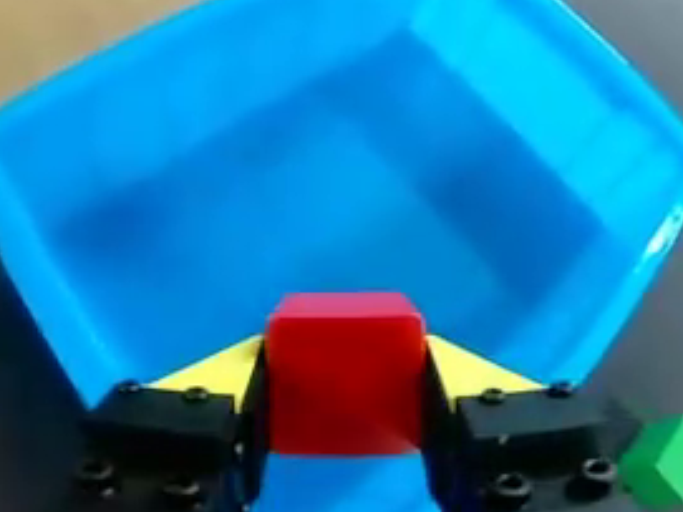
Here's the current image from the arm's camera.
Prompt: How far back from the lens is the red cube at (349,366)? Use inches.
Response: Approx. 4.1 inches.

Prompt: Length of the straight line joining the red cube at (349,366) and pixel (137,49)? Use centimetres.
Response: Approx. 11.5 centimetres.

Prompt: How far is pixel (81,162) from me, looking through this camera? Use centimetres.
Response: Approx. 16.7 centimetres.

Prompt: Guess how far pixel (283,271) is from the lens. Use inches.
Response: Approx. 8.1 inches.

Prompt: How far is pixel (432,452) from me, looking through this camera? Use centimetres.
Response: Approx. 9.9 centimetres.

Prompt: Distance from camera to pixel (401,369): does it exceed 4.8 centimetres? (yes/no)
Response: Yes.

